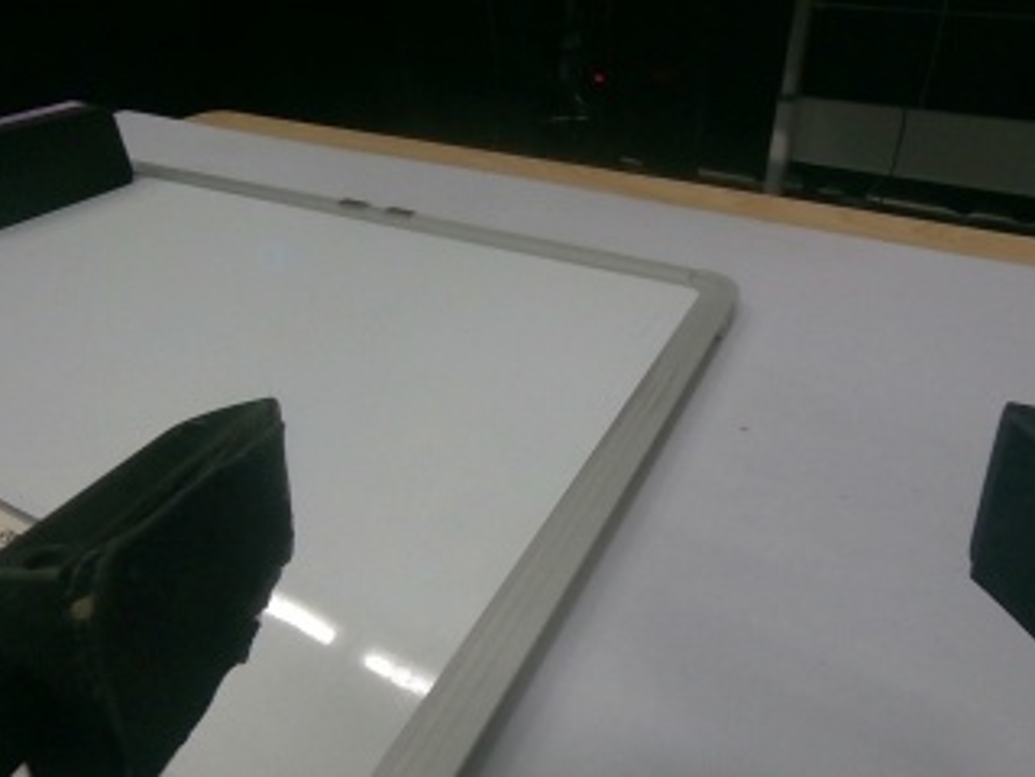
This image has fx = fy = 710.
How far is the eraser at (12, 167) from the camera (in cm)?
37.6
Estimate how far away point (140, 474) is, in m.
0.07
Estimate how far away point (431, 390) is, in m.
0.27
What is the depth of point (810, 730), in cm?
16.9
